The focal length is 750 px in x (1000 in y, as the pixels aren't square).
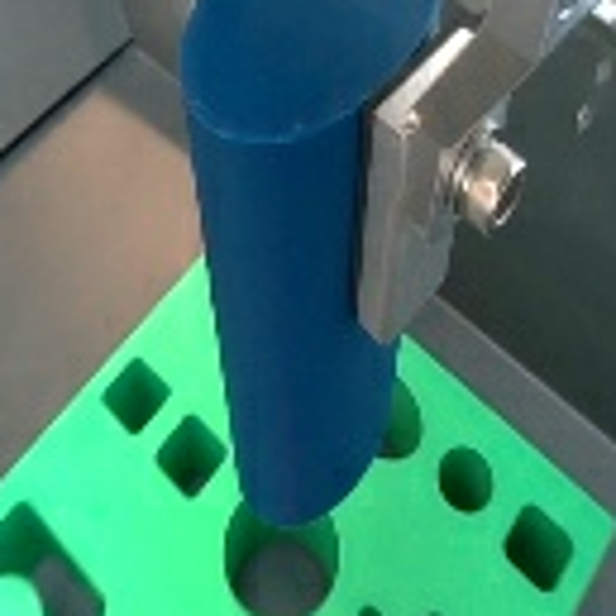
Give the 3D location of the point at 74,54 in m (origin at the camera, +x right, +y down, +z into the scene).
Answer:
(-0.169, -0.137, 0.537)

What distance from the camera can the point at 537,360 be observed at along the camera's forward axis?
0.43 meters

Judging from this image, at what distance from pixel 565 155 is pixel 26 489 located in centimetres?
29.3

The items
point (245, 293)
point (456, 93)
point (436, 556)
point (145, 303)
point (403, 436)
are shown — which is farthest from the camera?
point (145, 303)

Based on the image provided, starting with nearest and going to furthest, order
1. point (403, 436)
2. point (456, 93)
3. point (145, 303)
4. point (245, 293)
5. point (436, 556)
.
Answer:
1. point (456, 93)
2. point (245, 293)
3. point (436, 556)
4. point (403, 436)
5. point (145, 303)

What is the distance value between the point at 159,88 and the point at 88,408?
0.776 ft

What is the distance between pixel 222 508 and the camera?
1.125ft

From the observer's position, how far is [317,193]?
0.12 metres

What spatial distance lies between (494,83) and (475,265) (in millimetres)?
344

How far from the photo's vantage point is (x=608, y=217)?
38.1cm

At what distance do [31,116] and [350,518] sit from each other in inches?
12.84

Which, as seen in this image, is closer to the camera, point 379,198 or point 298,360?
point 379,198

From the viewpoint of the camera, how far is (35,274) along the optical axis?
1.517ft

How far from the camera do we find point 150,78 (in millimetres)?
546

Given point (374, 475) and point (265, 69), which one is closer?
point (265, 69)

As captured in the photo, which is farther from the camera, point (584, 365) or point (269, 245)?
point (584, 365)

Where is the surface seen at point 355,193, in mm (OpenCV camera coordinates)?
(7, -13, 118)

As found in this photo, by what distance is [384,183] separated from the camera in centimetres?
11.3

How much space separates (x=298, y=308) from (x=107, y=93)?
447 millimetres

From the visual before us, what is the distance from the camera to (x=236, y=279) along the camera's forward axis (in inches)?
5.10

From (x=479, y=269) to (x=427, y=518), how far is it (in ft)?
0.46

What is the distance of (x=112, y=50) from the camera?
1.821 feet

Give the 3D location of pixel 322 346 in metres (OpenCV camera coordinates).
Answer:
(0.003, 0.005, 0.140)
